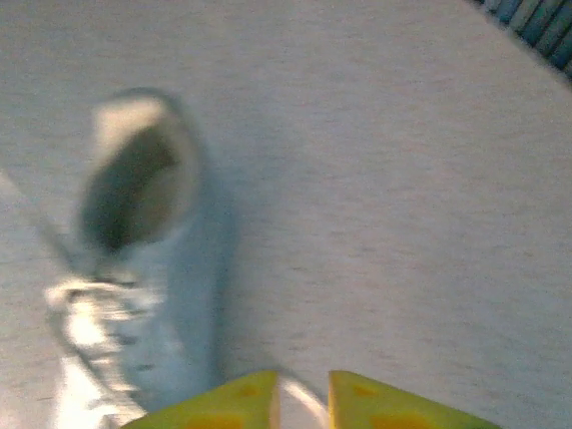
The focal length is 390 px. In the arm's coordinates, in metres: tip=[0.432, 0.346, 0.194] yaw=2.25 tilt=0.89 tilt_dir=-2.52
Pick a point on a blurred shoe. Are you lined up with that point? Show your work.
Blurred shoe: pixel (146, 251)
Where the gripper would land if lowered vertically: (285, 412)
Error right in the picture ≈ -0.067 m
Error up in the picture ≈ 0.066 m
Picture right, in the arm's axes = (cos(yaw), sin(yaw)) = (cos(2.25), sin(2.25)) = (-0.628, 0.778)
Picture up, in the arm's axes = (-sin(yaw), cos(yaw)) = (-0.778, -0.628)
Move = error right × picture right + error up × picture up = -0.067 × (-0.628, 0.778) + 0.066 × (-0.778, -0.628) = (-0.009, -0.094) m
Target = tip + move = (0.432, 0.346) + (-0.009, -0.094) = (0.423, 0.252) m
Length of the move = √((-0.009)² + (-0.094)²) = 0.094 m
Lined up (within 0.02 m)? 0.094 ≥ 0.02, so no
